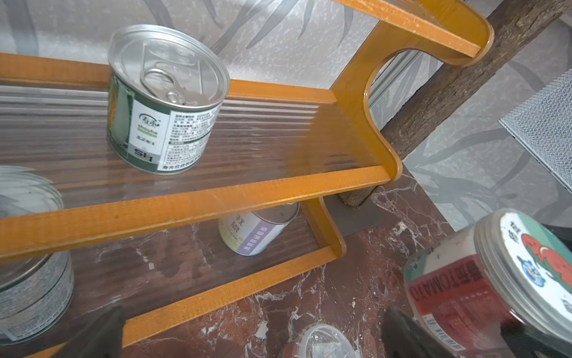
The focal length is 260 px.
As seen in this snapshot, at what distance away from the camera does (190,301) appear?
26.8 cm

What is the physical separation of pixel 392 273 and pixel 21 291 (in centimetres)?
49.7

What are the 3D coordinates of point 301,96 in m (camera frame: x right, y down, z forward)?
(0.017, -0.098, 0.341)

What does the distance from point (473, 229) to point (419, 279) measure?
0.190 feet

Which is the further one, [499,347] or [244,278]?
[244,278]

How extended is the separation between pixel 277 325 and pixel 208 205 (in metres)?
0.215

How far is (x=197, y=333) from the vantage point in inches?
10.91

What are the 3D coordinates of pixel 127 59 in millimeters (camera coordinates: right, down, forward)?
(-93, -65, 142)

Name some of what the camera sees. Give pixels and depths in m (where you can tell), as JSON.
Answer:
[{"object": "tin can", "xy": [164, 99], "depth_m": 0.142}, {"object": "wooden shelf", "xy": [137, 217], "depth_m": 0.153}, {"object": "tomato-lidded glass jar", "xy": [512, 286]}]

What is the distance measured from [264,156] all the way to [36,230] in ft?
0.576

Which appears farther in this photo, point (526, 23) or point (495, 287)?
point (526, 23)

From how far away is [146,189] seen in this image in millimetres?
171

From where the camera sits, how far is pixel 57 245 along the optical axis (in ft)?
0.408

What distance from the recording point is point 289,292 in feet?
1.197

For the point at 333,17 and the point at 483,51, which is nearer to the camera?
the point at 483,51

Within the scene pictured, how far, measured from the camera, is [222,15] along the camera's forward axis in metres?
0.424

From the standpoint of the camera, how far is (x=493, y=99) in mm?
669

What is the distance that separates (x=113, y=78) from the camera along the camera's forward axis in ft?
0.445
